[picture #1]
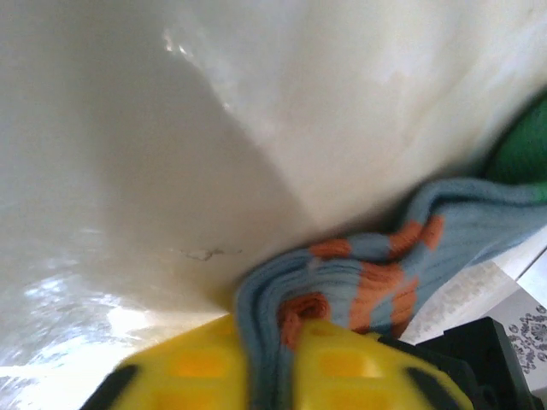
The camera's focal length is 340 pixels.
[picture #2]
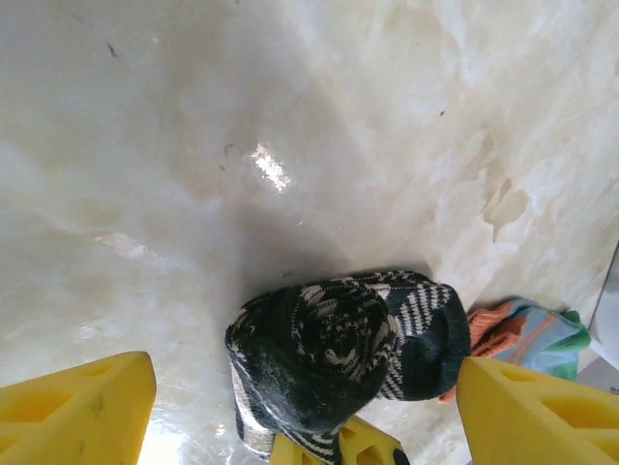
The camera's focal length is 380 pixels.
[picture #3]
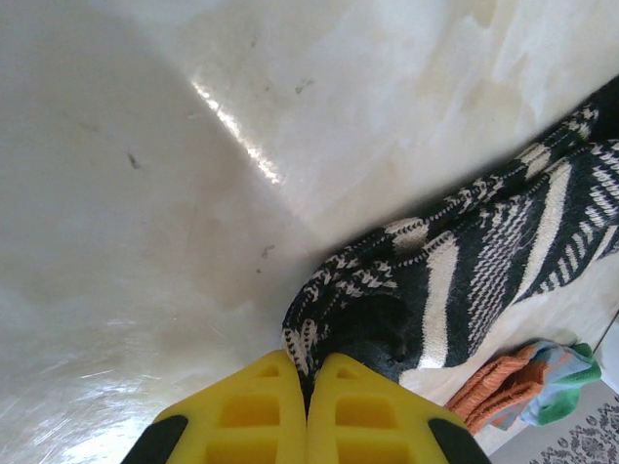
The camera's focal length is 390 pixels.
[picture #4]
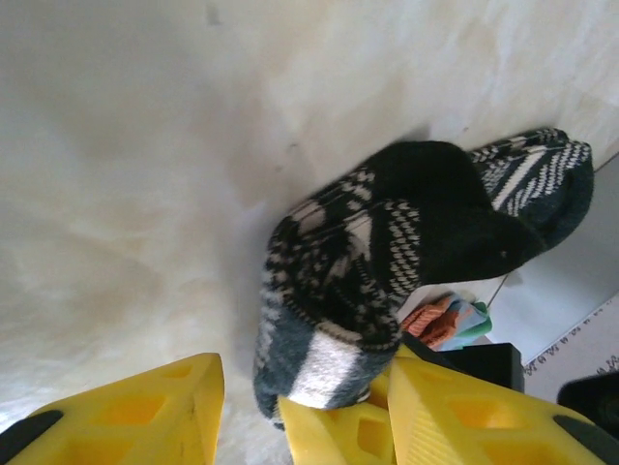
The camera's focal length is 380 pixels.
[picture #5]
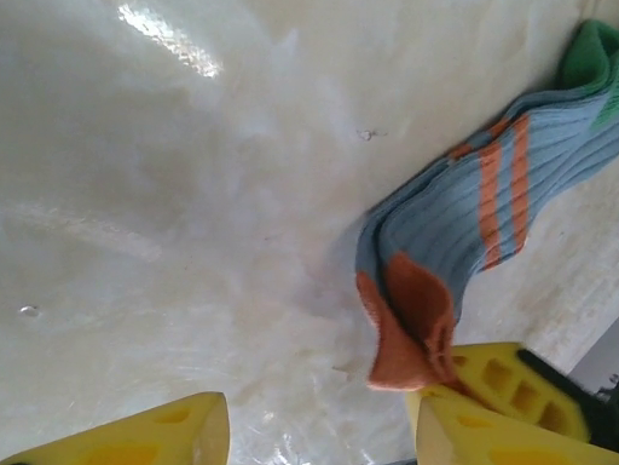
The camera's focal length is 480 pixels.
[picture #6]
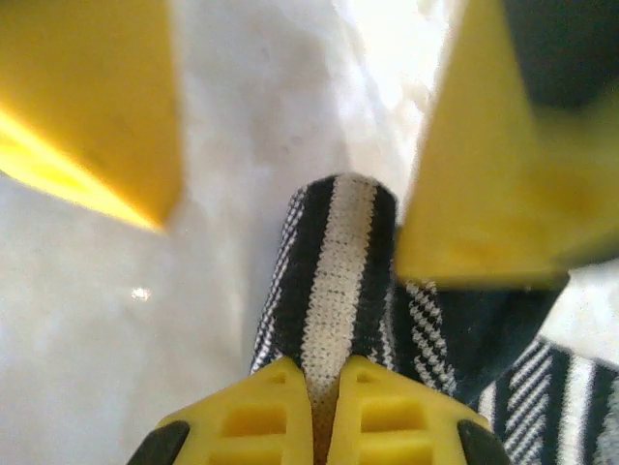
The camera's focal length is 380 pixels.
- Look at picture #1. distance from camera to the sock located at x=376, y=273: 93 millimeters
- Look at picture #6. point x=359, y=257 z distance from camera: 95 millimeters
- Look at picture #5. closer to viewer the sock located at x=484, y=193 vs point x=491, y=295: the sock located at x=484, y=193
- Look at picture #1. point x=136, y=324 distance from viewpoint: 70 millimeters
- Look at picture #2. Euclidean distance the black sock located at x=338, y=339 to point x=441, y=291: 75 millimeters
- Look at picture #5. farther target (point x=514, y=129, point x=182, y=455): point x=514, y=129
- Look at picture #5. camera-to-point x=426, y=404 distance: 85 millimeters
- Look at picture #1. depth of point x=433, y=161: 84 millimeters
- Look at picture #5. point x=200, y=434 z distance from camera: 73 millimeters
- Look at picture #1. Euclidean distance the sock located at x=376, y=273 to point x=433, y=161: 33 millimeters
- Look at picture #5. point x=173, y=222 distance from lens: 128 millimeters
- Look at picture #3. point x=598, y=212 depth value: 133 millimeters
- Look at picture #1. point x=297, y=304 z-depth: 87 millimeters
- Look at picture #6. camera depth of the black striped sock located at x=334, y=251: 95 millimeters
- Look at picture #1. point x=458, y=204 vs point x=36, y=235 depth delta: 53 millimeters
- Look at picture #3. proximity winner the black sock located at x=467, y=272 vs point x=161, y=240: point x=161, y=240
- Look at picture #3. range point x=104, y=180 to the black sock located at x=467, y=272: 101 millimeters
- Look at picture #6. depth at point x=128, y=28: 67 millimeters
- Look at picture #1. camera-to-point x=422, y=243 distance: 96 millimeters
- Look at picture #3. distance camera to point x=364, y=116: 77 millimeters
